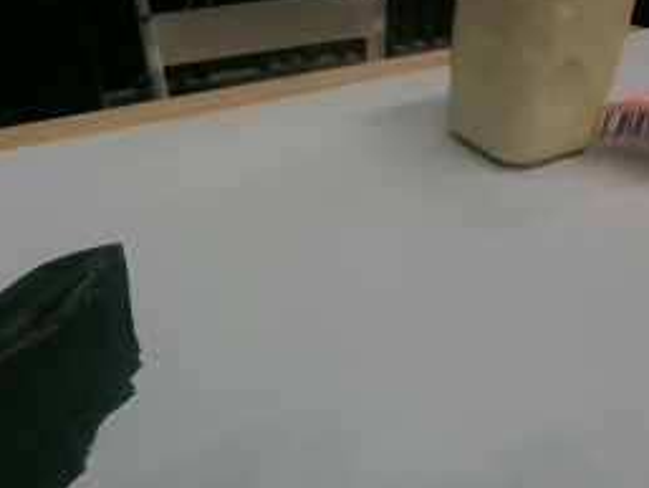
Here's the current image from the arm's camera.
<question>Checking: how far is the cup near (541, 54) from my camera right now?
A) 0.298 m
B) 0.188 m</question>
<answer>A</answer>
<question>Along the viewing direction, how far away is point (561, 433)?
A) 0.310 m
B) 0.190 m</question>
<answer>B</answer>
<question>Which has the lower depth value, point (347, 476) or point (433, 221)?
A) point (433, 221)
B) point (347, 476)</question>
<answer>B</answer>
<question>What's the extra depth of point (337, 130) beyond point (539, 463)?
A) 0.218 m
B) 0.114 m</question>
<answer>A</answer>
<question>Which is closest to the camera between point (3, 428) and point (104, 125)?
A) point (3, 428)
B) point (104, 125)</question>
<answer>A</answer>
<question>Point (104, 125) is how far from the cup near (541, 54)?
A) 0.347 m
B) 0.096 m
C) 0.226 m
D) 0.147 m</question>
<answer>A</answer>
